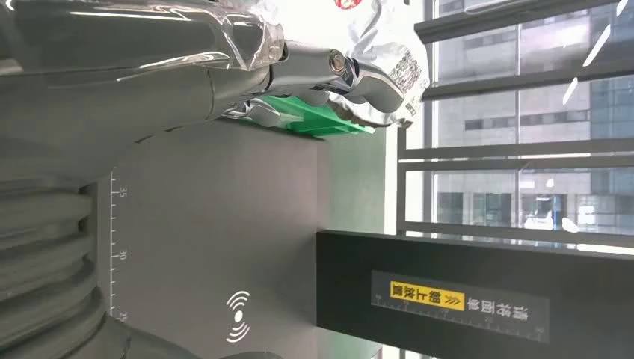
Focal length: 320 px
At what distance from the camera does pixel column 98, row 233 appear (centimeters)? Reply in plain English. Looking through the camera, pixel column 98, row 233 is about 21.1 centimeters away.
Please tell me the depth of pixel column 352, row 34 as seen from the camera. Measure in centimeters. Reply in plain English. In this image, the depth of pixel column 352, row 34 is roughly 25.4 centimeters.
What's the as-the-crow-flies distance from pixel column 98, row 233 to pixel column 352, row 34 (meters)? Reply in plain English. The estimated distance from pixel column 352, row 34 to pixel column 98, row 233 is 0.233 meters.
